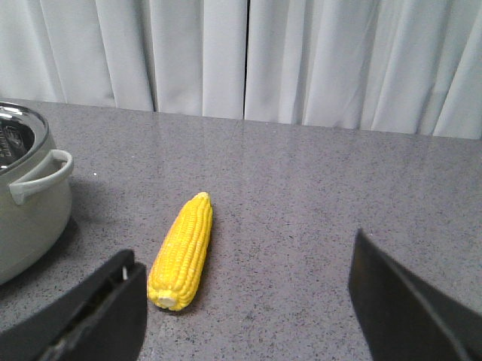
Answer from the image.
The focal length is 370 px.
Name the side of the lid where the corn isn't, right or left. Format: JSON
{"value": "left"}

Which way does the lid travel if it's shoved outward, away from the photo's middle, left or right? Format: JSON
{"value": "left"}

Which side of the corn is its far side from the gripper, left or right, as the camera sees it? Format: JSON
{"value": "left"}

